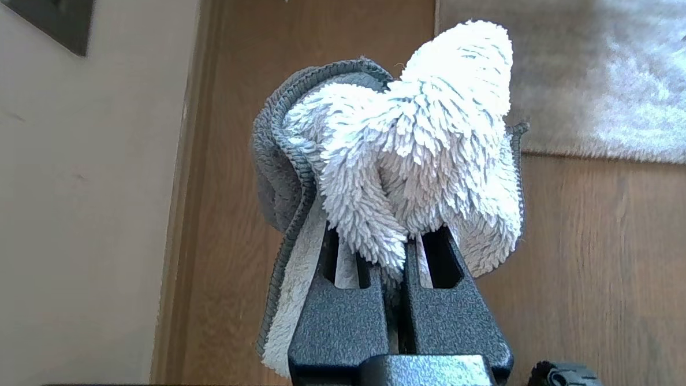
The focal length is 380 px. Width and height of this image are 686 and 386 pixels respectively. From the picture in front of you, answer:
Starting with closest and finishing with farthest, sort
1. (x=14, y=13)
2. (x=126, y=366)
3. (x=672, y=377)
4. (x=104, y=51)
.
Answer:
(x=14, y=13), (x=104, y=51), (x=126, y=366), (x=672, y=377)

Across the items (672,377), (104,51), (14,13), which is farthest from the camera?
(672,377)

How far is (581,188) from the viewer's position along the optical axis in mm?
655

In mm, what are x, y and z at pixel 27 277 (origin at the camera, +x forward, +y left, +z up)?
(309, 258, -69)

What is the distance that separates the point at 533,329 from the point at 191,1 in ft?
2.50

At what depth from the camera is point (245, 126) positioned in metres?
0.66

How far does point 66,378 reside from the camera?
0.38m

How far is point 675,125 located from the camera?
0.66 m

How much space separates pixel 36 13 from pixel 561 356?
0.79 metres

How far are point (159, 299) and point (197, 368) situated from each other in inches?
5.65

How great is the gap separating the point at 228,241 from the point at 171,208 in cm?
11.1

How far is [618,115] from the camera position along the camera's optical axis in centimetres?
66.5

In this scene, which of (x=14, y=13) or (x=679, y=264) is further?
(x=679, y=264)

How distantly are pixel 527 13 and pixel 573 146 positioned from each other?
261 millimetres

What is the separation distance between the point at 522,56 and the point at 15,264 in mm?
755

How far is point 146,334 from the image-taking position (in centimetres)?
51.9

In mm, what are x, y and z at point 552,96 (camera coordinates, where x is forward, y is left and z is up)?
(669, -375, 172)

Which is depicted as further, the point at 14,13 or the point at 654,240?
the point at 654,240

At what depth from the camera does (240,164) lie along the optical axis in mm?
651

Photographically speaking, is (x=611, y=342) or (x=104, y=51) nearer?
(x=104, y=51)

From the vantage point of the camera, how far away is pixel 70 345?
372 millimetres

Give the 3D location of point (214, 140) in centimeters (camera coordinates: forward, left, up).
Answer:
(65.6, 22.3, 9.2)

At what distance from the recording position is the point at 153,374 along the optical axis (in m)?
0.54
